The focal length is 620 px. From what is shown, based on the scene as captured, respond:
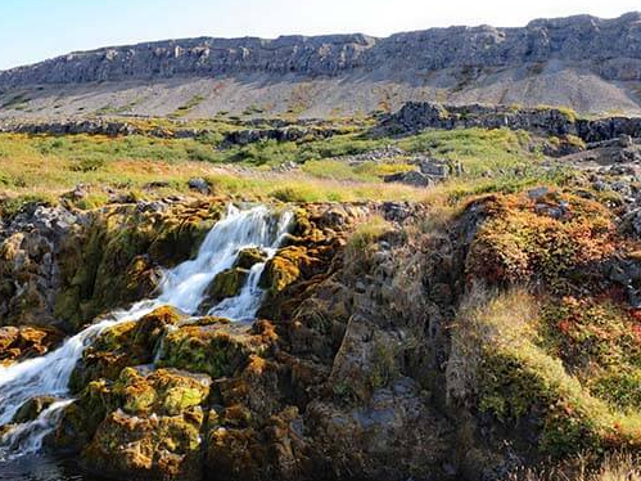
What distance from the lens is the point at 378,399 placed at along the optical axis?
13509mm

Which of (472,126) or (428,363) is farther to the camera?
(472,126)

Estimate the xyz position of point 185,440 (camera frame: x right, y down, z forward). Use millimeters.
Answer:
(-2758, 4123, 13014)

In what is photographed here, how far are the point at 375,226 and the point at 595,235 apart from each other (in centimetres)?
580

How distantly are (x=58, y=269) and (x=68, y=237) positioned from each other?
1.43 metres

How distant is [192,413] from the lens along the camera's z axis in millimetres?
13496

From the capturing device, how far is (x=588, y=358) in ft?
40.7

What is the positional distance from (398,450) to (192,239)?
41.8 feet

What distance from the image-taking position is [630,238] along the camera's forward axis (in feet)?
48.4

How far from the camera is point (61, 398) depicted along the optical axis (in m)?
16.4

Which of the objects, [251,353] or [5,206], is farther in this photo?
[5,206]

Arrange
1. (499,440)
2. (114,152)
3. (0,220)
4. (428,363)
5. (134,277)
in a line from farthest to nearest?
(114,152), (0,220), (134,277), (428,363), (499,440)

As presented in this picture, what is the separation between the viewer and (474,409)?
40.8 feet

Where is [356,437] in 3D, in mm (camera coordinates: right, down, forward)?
(773, 4140, 12990)

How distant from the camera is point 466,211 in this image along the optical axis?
16852mm

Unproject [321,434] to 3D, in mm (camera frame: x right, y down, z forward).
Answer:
(47, 4100, 13173)

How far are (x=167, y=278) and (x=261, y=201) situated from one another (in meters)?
7.52

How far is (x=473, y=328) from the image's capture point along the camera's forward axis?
13.3 m

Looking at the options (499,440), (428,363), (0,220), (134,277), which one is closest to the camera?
(499,440)

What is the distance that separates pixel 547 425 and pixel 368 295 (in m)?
5.72

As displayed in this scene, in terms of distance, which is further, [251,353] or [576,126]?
[576,126]

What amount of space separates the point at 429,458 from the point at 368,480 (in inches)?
52.4

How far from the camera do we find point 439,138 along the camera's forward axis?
6654 centimetres
